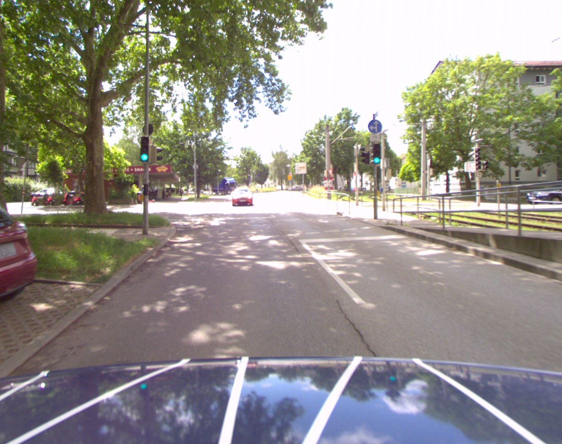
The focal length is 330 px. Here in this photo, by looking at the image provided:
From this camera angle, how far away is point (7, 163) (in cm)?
538

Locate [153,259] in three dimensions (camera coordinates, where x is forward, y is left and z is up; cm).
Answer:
(789, 313, -89)

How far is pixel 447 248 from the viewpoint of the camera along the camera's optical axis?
810 centimetres

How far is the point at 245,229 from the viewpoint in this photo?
44.0 ft

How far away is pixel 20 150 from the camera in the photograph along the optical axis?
590cm

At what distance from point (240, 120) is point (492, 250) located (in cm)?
1430

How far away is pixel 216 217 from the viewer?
58.8ft

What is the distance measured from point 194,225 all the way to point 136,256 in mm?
7649

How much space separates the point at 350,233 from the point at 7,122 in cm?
998

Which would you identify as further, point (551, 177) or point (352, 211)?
point (551, 177)

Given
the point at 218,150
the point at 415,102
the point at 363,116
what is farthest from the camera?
the point at 363,116

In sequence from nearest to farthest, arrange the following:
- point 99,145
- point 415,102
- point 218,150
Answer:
point 99,145
point 415,102
point 218,150

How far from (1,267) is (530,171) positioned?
48584 mm

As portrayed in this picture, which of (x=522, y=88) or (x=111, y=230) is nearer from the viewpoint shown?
(x=111, y=230)

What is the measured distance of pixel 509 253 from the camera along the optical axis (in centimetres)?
678

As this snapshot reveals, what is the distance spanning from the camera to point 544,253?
605cm

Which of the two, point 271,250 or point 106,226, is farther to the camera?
point 106,226

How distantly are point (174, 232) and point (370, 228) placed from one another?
7.24 m

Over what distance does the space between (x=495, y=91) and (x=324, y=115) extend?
29.8 meters

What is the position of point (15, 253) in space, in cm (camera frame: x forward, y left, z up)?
(379, 326, -39)

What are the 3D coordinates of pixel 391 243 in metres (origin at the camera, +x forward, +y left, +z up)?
(9.65, -2.94, -0.56)

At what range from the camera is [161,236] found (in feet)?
36.9

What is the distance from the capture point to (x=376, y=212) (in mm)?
18537
